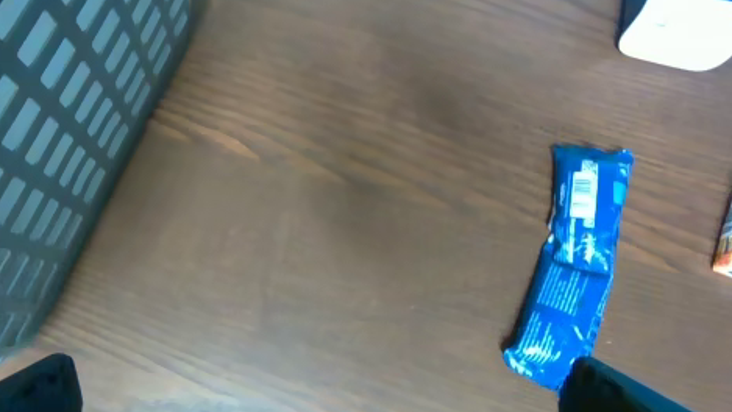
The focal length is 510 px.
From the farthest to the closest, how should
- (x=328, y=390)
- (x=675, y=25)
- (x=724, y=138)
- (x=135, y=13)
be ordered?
1. (x=724, y=138)
2. (x=675, y=25)
3. (x=328, y=390)
4. (x=135, y=13)

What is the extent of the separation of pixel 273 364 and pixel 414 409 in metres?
0.109

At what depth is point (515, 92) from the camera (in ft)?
1.490

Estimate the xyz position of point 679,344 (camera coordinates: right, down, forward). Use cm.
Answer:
(23.9, 10.6, 41.0)

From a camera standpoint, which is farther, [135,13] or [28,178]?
[135,13]

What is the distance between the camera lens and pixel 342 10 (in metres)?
0.459

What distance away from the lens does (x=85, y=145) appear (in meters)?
0.304

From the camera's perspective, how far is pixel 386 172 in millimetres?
423

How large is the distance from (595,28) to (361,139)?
0.794 ft

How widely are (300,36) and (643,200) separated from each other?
322mm

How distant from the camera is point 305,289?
39.1cm

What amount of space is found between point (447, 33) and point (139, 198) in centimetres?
30.4

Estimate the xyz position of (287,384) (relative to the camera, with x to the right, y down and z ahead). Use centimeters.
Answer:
(-5.9, 13.3, 37.2)

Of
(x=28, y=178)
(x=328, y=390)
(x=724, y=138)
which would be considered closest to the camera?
(x=28, y=178)

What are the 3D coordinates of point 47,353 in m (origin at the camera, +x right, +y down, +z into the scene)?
(-0.240, 0.112, 0.359)

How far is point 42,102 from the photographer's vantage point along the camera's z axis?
242 mm

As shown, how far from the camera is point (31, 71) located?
0.225 metres

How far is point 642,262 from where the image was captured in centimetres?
42.4

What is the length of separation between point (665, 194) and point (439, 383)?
0.809 feet

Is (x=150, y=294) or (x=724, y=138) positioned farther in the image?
(x=724, y=138)

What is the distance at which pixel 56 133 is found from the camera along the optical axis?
0.266 meters

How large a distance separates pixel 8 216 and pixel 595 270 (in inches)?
15.28

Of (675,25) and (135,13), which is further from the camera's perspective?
(675,25)
